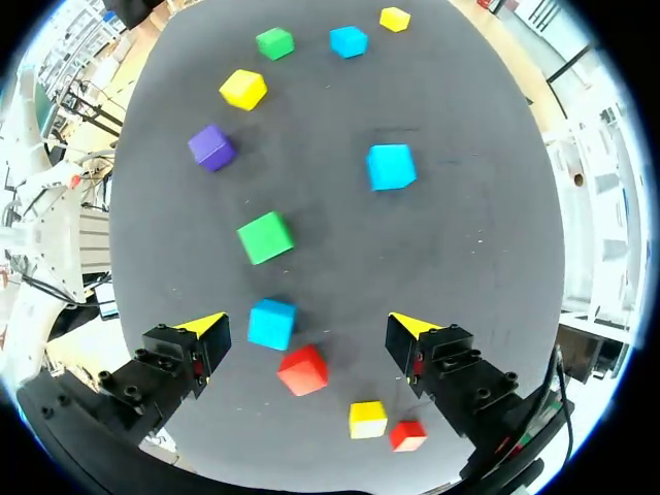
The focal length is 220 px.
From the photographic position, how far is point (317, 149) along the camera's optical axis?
18.6 centimetres

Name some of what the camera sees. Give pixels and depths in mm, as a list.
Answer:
- blue cube [272,323]: 150 mm

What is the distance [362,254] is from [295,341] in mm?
98

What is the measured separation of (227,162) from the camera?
0.188 metres

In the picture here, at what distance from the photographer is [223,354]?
0.299ft

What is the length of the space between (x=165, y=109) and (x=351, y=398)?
0.406 metres

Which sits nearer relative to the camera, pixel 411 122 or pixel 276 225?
pixel 276 225

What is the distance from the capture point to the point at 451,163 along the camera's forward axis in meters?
0.180

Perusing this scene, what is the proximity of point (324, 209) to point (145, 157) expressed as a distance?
23.1cm

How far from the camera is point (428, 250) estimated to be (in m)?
0.178

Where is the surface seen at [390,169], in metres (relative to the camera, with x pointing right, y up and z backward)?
(0.056, 0.054, -0.153)

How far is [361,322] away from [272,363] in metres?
0.093

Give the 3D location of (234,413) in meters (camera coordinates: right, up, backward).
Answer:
(-0.094, -0.200, -0.180)

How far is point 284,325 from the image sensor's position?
5.92 inches

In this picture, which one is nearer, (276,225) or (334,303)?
(276,225)

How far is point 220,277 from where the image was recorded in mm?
185

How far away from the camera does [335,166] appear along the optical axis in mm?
184
